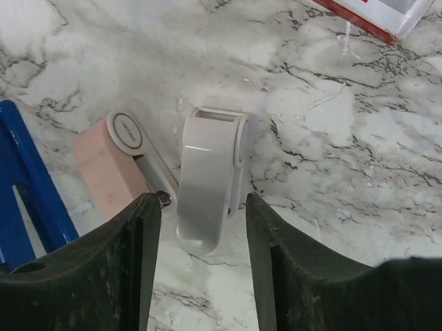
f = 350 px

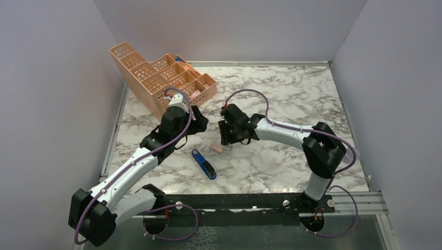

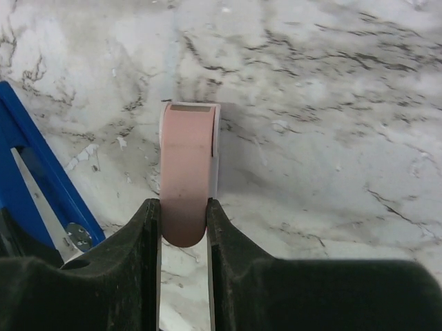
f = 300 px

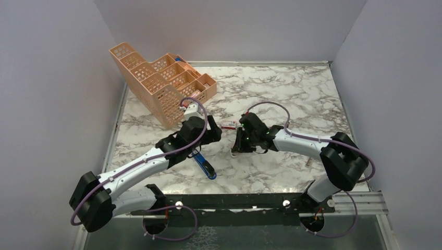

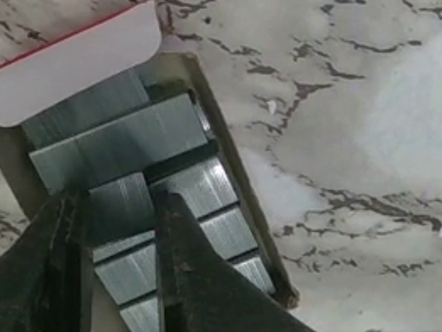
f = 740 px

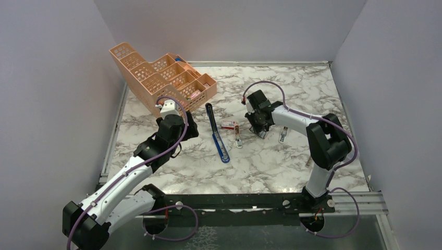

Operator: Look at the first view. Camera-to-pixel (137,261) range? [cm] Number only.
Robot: 10.5
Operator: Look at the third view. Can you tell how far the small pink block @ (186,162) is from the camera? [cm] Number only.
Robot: 13.0
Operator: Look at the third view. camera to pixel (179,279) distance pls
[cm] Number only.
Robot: 22.5
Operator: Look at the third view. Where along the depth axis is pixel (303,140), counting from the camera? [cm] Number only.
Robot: 14.6
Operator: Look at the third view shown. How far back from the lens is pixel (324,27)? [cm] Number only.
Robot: 12.3
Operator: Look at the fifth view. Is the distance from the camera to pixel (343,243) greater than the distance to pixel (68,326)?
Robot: Yes
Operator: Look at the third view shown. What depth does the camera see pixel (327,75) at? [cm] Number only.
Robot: 13.0
